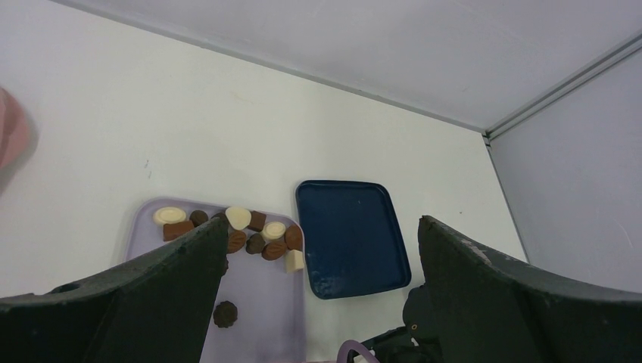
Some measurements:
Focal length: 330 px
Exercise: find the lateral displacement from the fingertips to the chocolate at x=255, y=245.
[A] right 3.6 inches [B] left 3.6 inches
[B]
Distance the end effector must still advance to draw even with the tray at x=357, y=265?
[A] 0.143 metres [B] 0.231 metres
[A]
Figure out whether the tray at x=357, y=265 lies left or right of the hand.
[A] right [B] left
[A]
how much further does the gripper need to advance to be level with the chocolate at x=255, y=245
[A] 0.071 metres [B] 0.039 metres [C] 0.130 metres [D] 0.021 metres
[C]
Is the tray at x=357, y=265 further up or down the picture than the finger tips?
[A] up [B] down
[B]
